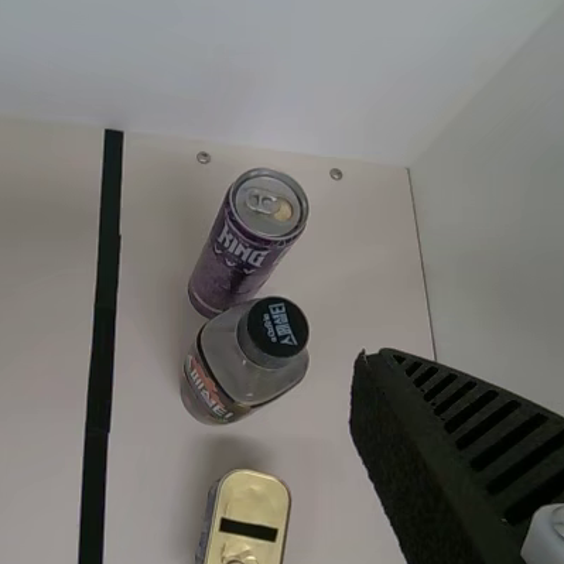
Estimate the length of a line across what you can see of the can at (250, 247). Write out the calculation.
Physical span: about 5.2 cm
Endpoints: (212, 228), (278, 261)
Apparent span = sqrt((278 - 212)^2 + (261 - 228)^2) = 74 px
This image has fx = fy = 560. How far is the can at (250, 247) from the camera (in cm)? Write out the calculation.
Depth = focal length * physical span / apparent span = 560 * 5.2 / 74 = 39.4 cm
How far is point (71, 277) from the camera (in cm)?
48.3
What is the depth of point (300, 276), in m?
0.529
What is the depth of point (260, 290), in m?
0.516
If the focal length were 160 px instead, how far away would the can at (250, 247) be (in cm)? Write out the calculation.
Depth = focal length * physical span / apparent span = 160 * 5.2 / 74 = 11.2 cm
